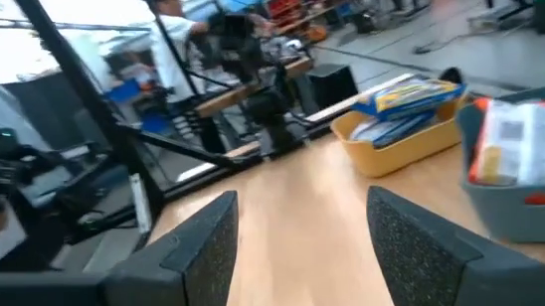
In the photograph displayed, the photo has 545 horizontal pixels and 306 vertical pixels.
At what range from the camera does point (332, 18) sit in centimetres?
577.0

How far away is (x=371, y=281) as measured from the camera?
36.3 centimetres

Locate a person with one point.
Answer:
(167, 24)

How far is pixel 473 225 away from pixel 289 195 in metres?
0.32

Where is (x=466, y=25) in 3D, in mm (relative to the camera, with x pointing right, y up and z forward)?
(2458, 1617, 4061)

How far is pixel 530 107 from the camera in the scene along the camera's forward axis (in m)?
0.36

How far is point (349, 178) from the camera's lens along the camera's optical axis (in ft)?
1.90

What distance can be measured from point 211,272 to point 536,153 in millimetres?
368

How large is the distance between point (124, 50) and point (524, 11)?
5.04 meters

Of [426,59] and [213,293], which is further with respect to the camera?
[426,59]

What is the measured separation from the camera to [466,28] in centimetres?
397.3

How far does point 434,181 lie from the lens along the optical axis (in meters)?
0.47

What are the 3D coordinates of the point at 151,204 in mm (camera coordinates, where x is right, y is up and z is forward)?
(-312, -132, 828)

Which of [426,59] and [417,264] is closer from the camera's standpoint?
[417,264]

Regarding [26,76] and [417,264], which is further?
[26,76]

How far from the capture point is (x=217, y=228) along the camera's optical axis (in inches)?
3.30

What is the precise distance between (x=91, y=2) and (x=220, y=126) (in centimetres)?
336.7

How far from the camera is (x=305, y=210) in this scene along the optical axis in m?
0.55
